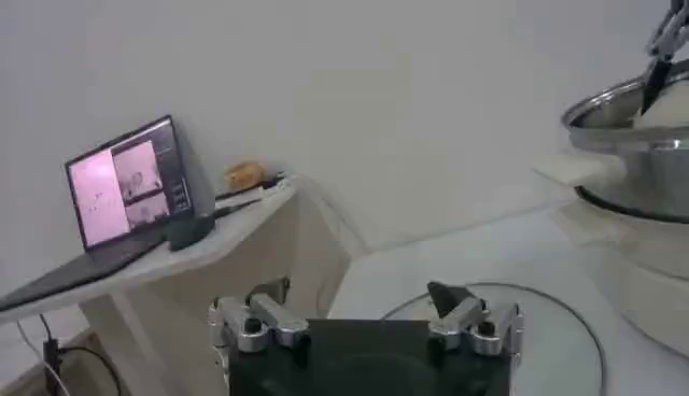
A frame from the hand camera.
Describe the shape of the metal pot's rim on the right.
The rim is round, appearing as an oval from this angle.
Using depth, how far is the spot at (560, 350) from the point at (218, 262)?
74.9 centimetres
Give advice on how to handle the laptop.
Hold it by its base with a gentle grip and avoid pressing on the screen.
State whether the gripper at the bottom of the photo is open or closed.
The gripper is open, with its two fingers spread apart.
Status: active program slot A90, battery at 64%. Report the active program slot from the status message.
Slot A90
